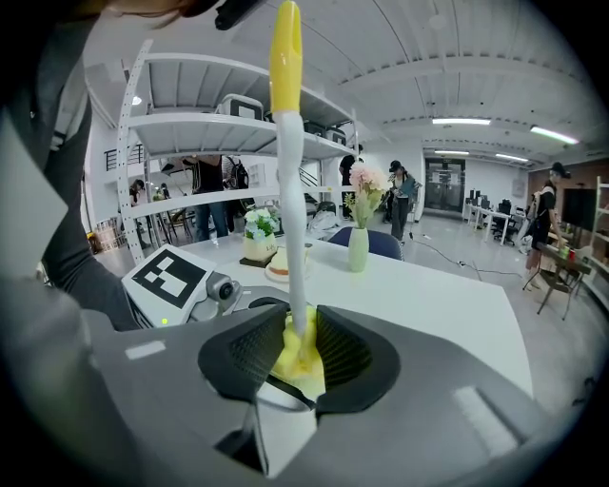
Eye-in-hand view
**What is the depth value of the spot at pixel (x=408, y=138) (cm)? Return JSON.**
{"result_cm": 326}

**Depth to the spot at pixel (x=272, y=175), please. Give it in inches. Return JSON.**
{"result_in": 170}

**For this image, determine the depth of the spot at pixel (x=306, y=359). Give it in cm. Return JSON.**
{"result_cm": 10}

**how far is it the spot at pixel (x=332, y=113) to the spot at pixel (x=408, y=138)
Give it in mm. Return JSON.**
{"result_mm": 3925}

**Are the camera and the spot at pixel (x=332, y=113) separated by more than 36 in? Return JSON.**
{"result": true}

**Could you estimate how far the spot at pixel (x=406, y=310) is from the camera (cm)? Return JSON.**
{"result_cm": 23}

